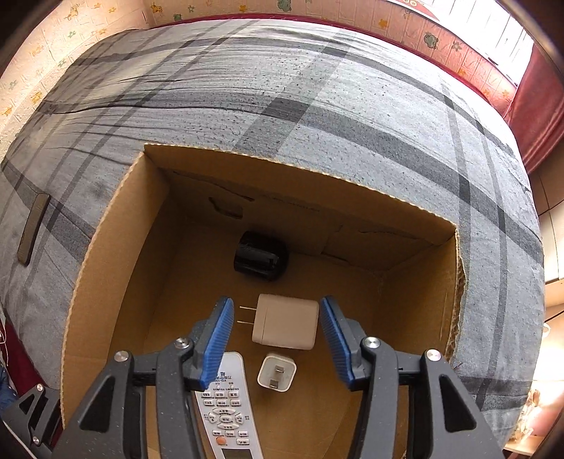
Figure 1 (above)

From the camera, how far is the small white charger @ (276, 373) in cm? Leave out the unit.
14.7
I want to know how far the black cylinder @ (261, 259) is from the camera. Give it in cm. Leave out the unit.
17.4
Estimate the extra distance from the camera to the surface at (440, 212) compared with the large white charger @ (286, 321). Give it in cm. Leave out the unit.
6.3
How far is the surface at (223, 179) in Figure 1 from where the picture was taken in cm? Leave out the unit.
12.7
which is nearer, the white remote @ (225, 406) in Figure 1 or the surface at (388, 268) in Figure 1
white remote @ (225, 406) in Figure 1
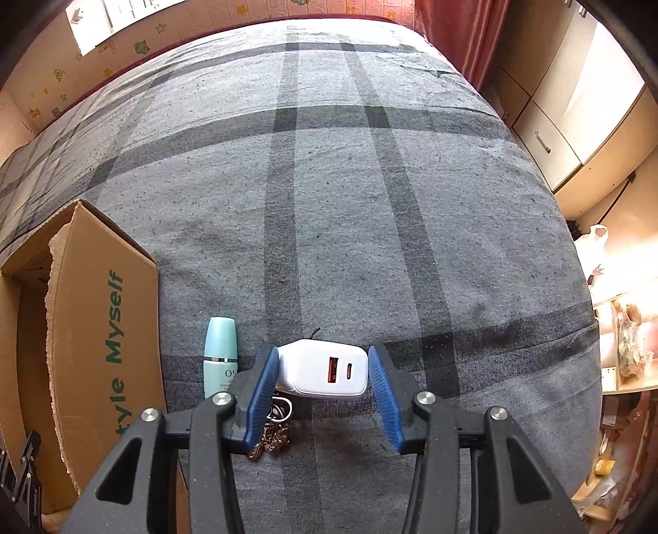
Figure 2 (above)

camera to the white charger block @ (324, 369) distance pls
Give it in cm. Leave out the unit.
10.8
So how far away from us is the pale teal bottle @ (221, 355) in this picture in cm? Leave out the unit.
16.3
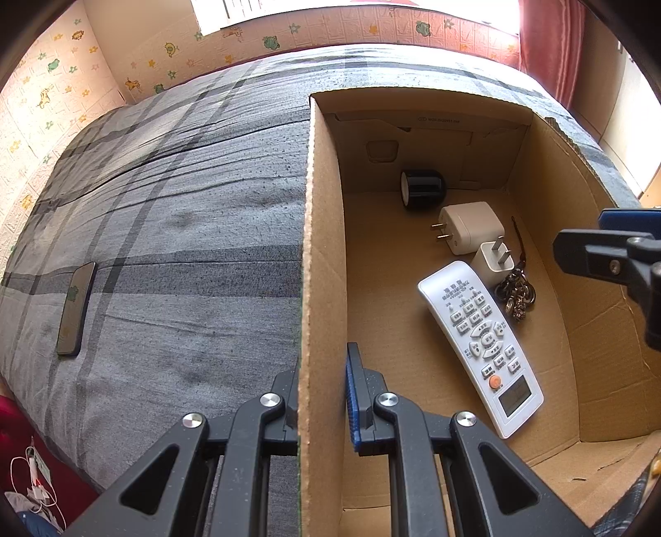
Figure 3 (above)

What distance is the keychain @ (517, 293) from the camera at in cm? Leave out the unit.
16.3
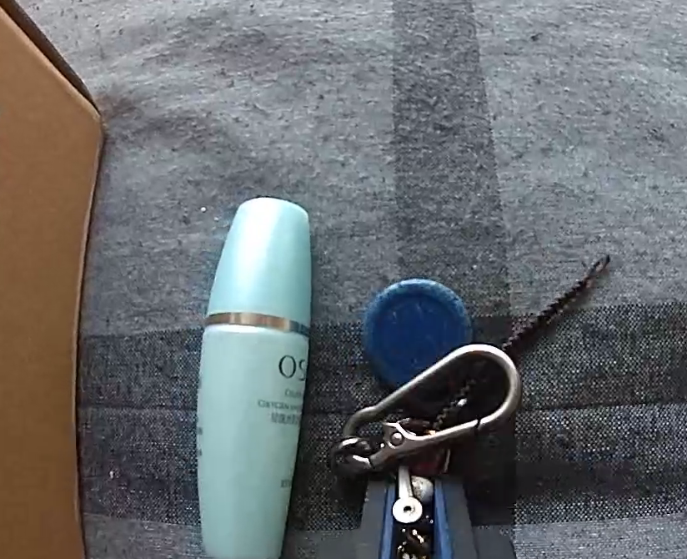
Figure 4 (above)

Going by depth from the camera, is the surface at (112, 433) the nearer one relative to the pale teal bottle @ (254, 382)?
No
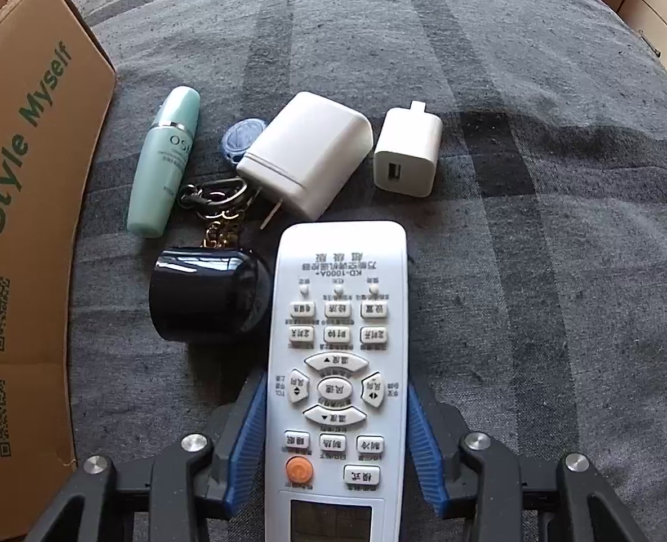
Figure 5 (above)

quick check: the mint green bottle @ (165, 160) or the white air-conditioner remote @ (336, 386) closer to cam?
white air-conditioner remote
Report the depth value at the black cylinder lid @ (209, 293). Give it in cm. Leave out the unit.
11.0
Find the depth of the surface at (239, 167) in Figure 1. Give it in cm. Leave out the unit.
11.6
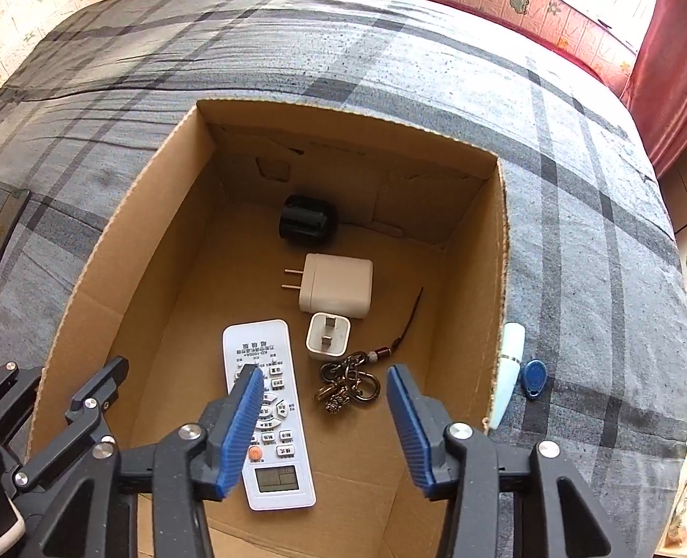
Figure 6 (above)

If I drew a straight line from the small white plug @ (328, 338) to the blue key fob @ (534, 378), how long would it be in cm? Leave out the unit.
18.3
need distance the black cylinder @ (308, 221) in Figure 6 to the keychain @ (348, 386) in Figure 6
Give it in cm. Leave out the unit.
12.5
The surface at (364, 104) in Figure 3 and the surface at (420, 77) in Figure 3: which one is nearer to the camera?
surface at (364, 104) in Figure 3
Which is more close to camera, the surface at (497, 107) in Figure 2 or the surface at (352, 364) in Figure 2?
surface at (352, 364) in Figure 2
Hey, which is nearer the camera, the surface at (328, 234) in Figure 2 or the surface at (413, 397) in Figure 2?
surface at (413, 397) in Figure 2
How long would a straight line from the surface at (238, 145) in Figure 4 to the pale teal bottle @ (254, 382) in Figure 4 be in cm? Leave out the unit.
7.8
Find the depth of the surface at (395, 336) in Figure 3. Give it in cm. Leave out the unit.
17.8
